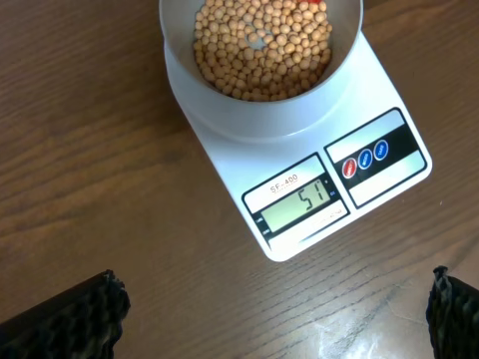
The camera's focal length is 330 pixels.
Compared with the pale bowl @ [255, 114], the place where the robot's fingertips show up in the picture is lower.
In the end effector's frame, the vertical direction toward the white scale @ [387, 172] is down.
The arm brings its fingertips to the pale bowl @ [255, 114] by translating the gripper 1.4 centimetres to the left, 1.8 centimetres up and 13.8 centimetres forward.
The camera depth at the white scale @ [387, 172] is 25.4 centimetres.
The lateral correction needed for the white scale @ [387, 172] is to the right.
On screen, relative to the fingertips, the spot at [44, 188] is higher.
